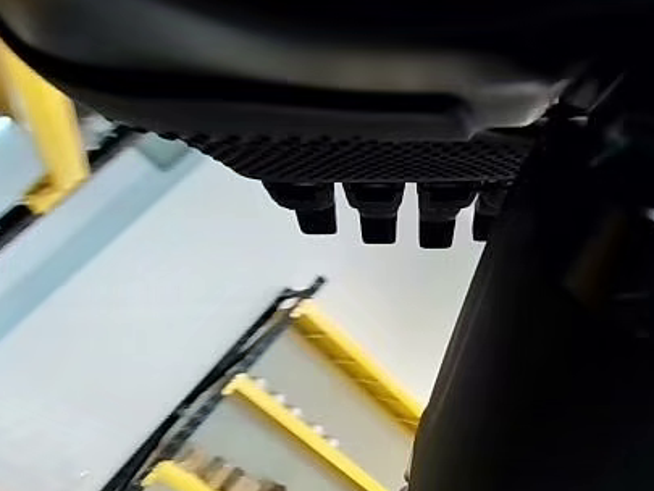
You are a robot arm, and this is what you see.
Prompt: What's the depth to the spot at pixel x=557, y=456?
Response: 6.5 centimeters

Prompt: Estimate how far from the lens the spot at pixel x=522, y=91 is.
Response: 6.0 centimeters

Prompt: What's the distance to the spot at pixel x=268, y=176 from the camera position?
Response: 9.9 centimeters

